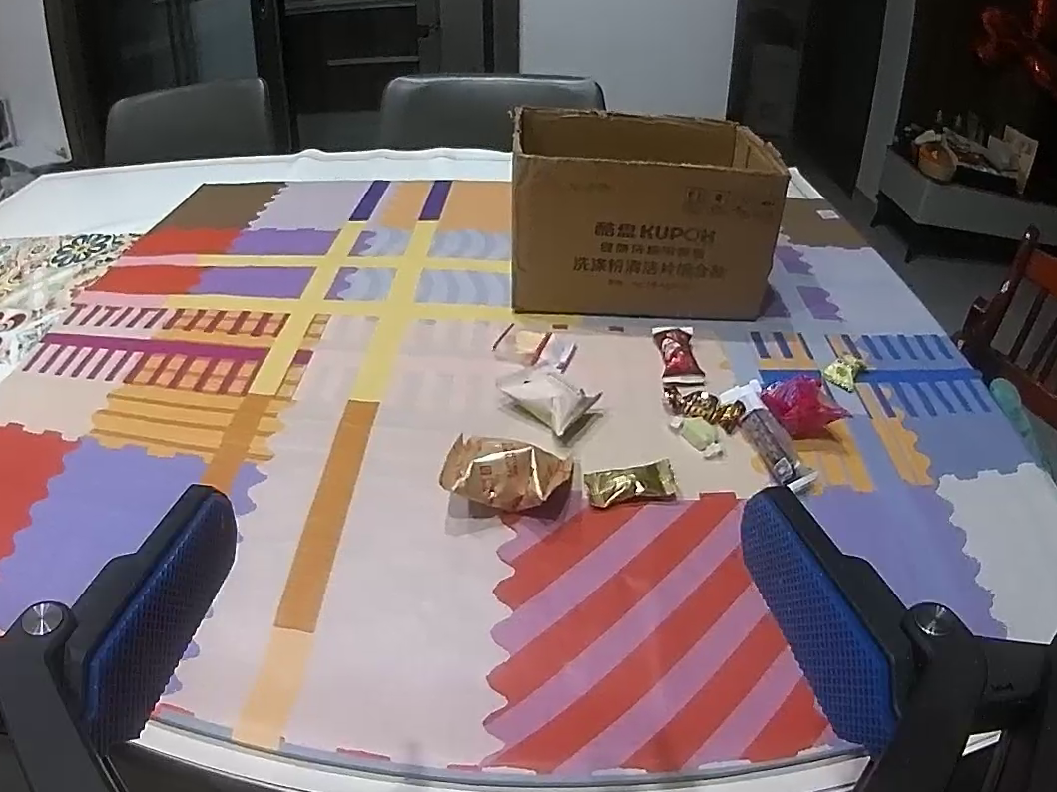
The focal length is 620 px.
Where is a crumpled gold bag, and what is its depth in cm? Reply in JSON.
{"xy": [506, 474], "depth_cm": 35.4}
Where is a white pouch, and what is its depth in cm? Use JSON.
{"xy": [551, 399], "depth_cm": 41.8}
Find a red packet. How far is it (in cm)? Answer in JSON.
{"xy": [678, 354], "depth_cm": 46.8}
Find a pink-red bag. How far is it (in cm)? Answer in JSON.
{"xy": [797, 407], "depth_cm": 39.3}
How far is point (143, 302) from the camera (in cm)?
57.3
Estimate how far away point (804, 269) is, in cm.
61.6
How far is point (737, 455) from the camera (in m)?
0.399
